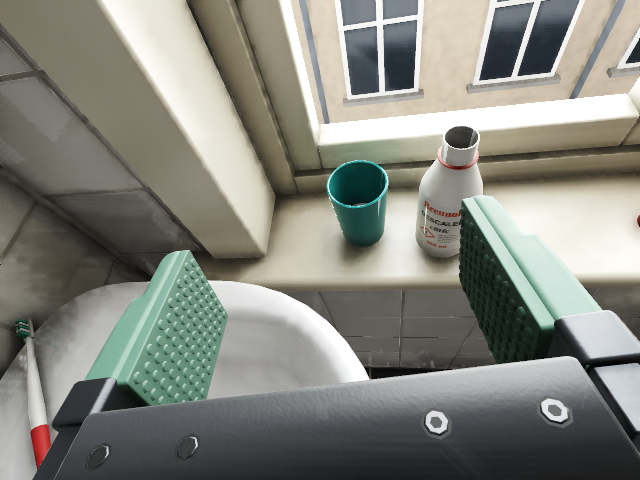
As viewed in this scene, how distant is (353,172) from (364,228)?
2.92 inches

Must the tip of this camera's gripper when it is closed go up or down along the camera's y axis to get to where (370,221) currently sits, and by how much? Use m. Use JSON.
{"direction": "up", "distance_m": 0.032}

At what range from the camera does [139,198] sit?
424 millimetres

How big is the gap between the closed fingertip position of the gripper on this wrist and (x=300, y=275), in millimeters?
353

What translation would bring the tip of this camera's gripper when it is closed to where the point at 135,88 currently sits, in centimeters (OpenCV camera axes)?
(-14.8, -12.8, 14.3)

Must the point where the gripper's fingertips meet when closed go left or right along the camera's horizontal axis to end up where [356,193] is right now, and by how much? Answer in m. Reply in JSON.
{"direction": "right", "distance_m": 0.047}

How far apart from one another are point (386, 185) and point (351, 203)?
0.093 m

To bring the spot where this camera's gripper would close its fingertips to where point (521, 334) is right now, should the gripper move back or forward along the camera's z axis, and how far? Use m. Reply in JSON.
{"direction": "back", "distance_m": 0.048}

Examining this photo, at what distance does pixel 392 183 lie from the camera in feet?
1.714

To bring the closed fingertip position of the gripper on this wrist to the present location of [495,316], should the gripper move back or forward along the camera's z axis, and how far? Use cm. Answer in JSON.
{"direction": "back", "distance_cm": 3.3}

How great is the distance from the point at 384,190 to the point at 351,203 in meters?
0.095

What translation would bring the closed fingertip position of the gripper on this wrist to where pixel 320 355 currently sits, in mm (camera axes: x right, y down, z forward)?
(-3, 103, 208)

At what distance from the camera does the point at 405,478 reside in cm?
5.1

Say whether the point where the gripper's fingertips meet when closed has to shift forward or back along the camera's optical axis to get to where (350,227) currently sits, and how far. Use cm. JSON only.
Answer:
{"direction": "forward", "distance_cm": 31.4}

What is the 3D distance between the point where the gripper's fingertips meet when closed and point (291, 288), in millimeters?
362

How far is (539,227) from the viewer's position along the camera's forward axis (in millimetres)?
454

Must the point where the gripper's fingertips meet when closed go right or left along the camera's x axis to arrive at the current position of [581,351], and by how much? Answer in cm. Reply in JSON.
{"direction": "right", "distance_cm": 4.5}

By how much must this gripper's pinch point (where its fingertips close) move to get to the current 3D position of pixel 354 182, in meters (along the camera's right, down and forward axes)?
(0.042, -0.086, 0.333)

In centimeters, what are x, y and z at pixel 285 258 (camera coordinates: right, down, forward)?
(-4.9, 2.6, 49.9)

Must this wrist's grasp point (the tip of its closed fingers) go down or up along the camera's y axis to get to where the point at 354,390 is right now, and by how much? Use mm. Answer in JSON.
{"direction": "down", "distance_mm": 18}
